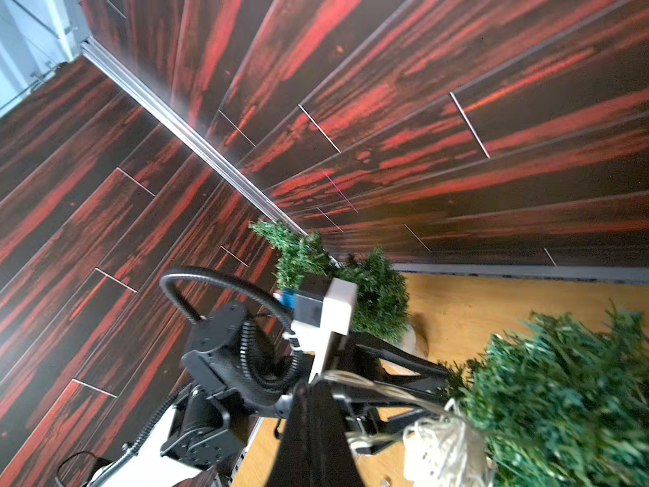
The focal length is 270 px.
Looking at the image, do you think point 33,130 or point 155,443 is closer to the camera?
point 155,443

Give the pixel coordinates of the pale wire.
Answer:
[367,380]

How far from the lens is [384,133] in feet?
1.51

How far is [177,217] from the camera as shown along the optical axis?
802 millimetres

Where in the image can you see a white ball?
[443, 450]

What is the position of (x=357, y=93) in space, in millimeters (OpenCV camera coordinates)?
(50, -214, 421)

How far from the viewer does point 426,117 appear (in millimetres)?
402

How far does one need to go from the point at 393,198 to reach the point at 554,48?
331mm

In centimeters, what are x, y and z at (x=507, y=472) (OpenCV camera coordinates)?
(10.4, 12.3, 16.4)

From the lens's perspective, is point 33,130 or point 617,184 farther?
point 33,130

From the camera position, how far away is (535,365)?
0.589 ft

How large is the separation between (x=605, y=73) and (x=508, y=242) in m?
0.31

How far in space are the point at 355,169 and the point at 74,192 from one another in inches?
28.31

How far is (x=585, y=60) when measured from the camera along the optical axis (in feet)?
0.92

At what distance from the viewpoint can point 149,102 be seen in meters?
0.75

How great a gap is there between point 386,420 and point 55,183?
88.2 cm

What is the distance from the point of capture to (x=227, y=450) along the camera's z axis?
28.2 cm

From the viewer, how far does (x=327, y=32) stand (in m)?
0.36

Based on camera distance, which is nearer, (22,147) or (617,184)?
(617,184)
